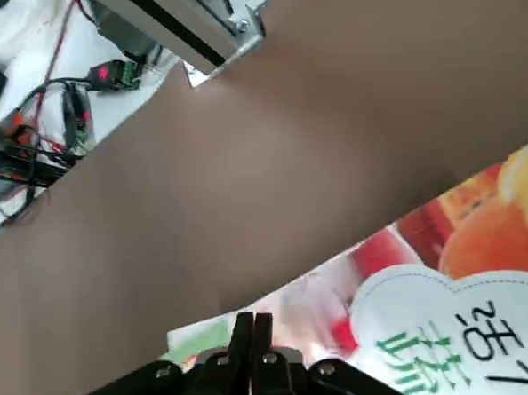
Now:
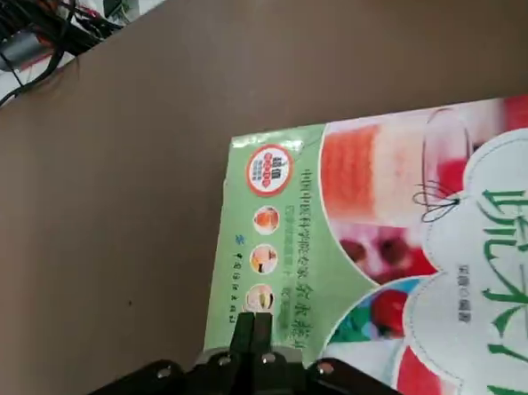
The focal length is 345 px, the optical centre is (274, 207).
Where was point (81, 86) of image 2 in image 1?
[54, 217]
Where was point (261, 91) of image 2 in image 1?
[203, 219]
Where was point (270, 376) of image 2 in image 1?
on the gripper
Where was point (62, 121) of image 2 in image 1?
[42, 252]
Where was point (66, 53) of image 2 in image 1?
[37, 188]
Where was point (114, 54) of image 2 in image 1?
[77, 185]
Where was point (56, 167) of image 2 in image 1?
[41, 298]
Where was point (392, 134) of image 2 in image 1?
[298, 294]
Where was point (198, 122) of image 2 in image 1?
[153, 251]
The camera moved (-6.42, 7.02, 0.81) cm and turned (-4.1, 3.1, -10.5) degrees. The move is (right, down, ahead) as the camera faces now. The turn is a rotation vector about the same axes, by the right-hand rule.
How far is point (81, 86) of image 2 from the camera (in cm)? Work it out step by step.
Same point in image 1: (54, 217)
Lens distortion: small
Without the rotation = (54, 217) rotated by (4.1, -3.1, 10.5) degrees = (30, 149)
Disparity in y = 149 - 86 = 63 px
Pixels from centre = 149 - 207 = -58 px
Depth = (focal length × move down - pixels from centre × move ahead) / disparity = (345 × 7.02 - (-58) × 0.81) / 63 = (2421.9 - (-46.98)) / 63 = 2468.88 / 63 = 39.2 cm
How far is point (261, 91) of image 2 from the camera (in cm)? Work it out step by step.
Same point in image 1: (203, 219)
Lens distortion: small
Without the rotation = (203, 219) rotated by (4.1, -3.1, 10.5) degrees = (185, 179)
Disparity in y = 179 - 91 = 88 px
Pixels from centre = 179 - 207 = -28 px
Depth = (focal length × move down - pixels from centre × move ahead) / disparity = (345 × 7.02 - (-28) × 0.81) / 88 = (2421.9 - (-22.68)) / 88 = 2444.58 / 88 = 27.8 cm
